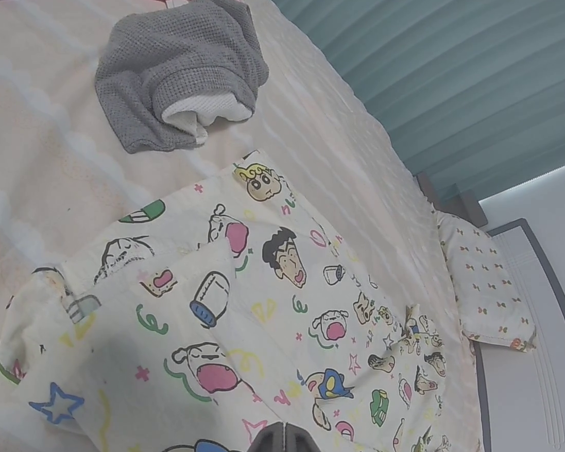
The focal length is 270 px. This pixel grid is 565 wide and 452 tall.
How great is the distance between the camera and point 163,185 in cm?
20.1

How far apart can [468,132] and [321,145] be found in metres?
1.341

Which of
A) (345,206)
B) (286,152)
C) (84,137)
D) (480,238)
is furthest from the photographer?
(480,238)

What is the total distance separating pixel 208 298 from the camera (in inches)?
6.17

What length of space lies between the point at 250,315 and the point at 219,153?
0.164 metres

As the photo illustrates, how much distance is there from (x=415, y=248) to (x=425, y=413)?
461 mm

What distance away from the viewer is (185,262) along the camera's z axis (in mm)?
168

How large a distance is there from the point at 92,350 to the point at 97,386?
0.66 inches

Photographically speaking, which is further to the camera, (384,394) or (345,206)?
(345,206)

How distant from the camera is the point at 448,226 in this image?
44.13 inches

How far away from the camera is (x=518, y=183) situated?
1.357 m

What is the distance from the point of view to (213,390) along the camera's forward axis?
0.132 meters

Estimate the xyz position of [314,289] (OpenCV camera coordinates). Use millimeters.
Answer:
(32, 63, 263)

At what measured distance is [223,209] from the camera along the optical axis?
22.4 cm

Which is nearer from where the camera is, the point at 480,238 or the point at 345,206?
the point at 345,206

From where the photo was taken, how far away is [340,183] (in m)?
0.457

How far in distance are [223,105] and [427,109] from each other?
144.9 centimetres

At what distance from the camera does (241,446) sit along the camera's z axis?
0.118m

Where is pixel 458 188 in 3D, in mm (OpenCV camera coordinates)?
(1126, -288, 1568)

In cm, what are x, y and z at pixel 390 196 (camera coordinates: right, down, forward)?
(28.8, -8.7, 70.5)

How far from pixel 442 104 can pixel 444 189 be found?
1.844ft

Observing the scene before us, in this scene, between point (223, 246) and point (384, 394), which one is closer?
point (223, 246)

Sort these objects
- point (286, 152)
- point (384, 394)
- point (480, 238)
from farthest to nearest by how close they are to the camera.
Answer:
1. point (480, 238)
2. point (286, 152)
3. point (384, 394)
